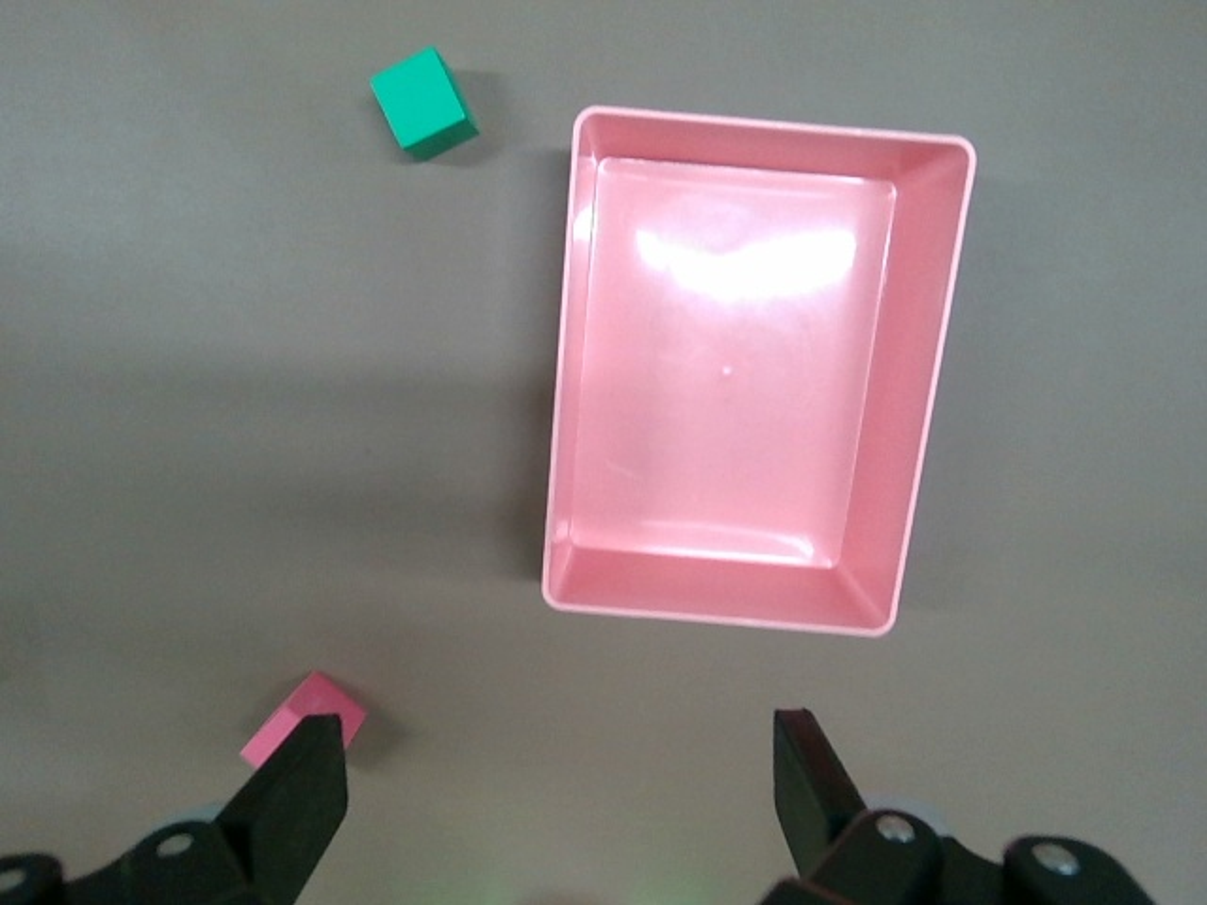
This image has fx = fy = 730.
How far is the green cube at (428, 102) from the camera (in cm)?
48.4
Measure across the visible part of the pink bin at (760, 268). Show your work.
True span ≈ 32.5 cm
Edges: (734, 622), (776, 122)
Span in the image = √((776 - 734)² + (622 - 122)²) = 502 px
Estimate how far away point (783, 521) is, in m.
0.583
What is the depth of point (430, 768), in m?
0.641
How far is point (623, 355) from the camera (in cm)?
55.8
